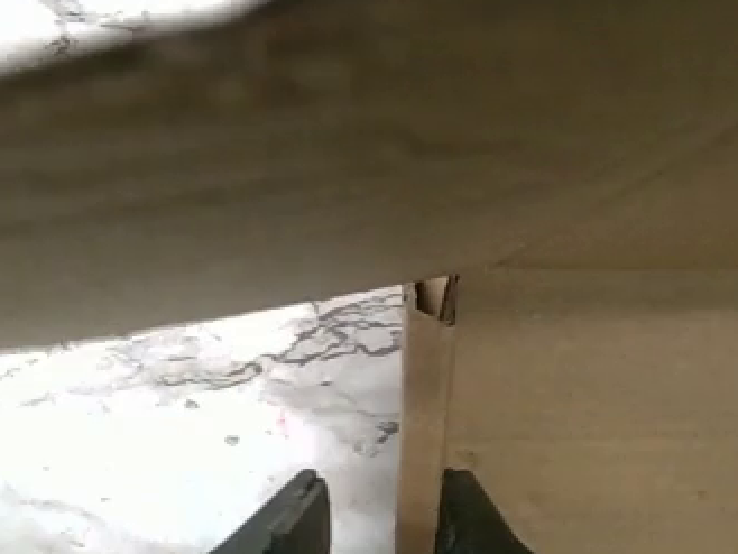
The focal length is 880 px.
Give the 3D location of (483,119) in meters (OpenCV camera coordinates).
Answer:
(0.025, -0.033, 0.192)

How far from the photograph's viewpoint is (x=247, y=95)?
0.192 m

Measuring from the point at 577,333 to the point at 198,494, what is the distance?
3.38 inches

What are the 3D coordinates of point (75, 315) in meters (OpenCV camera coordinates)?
(-0.061, 0.008, 0.186)

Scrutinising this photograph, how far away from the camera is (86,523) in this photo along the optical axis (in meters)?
0.180

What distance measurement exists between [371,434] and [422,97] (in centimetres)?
7.3

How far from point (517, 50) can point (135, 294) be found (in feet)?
0.314

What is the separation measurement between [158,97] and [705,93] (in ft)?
0.381

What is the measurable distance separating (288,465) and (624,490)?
0.070 meters

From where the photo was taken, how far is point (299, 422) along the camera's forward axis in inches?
7.09

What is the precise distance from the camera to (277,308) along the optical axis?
183mm

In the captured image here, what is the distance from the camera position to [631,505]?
0.178 m

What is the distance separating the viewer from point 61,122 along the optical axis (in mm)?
193

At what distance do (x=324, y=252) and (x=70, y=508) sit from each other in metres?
0.075

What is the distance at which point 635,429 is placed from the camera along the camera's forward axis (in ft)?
0.593

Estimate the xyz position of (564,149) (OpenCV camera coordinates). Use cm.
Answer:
(4.2, -2.7, 18.9)

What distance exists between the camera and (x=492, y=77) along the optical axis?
19.2 cm

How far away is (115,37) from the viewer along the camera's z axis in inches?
7.48
